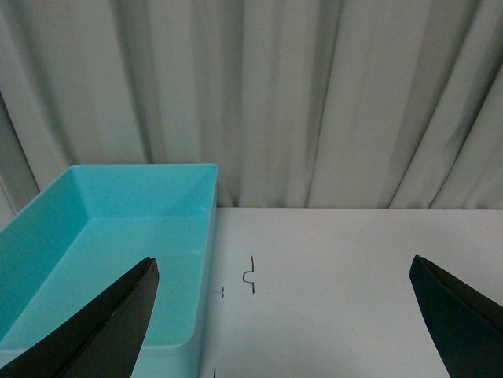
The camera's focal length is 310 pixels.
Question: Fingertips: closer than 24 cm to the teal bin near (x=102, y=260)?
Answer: No

